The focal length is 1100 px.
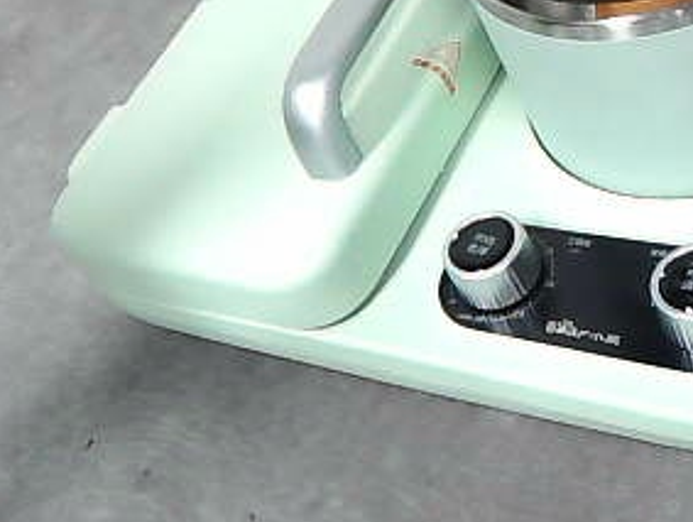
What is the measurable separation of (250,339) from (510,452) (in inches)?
4.85

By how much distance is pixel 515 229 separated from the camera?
1.324 ft

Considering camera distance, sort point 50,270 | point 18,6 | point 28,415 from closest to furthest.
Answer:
point 28,415
point 50,270
point 18,6

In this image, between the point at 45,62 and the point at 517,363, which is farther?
the point at 45,62

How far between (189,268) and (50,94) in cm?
34.3

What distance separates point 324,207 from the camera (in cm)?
43.8

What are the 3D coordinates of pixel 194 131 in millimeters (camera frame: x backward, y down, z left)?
(-504, -56, 65)

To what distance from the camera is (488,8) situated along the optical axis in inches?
15.18

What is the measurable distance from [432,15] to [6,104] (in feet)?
1.298

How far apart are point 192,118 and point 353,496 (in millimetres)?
183

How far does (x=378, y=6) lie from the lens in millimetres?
445

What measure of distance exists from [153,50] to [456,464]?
0.400 m

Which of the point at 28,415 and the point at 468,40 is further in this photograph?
the point at 28,415

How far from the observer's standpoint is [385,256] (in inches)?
17.43

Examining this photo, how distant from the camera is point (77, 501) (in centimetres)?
52.2

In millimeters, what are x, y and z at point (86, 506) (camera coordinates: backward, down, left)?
(-517, 112, 117)

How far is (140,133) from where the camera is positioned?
20.51 inches

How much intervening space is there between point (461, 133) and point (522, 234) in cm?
8.6

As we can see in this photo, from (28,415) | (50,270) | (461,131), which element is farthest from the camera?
(50,270)

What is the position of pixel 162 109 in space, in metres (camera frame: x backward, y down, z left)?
(-0.526, -0.068, 0.082)

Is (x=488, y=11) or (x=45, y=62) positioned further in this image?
(x=45, y=62)

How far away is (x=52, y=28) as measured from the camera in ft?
2.655

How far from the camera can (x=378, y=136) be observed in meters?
0.447
